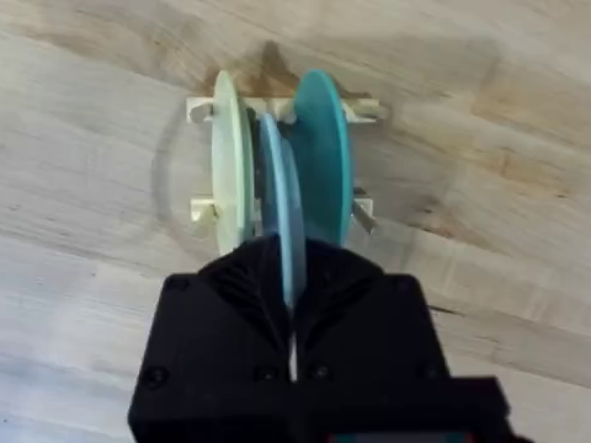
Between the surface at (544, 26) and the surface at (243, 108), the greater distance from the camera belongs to the surface at (544, 26).
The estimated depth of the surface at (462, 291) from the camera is 14.2 inches.
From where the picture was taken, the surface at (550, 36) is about 12.3 inches away.
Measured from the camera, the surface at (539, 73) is 12.5 inches away.
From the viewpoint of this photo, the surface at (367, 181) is 12.9 inches away.
